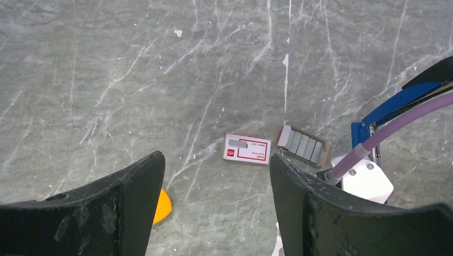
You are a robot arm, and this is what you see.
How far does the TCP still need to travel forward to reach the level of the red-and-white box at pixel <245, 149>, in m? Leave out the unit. 0.110
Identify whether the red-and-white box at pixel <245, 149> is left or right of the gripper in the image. right
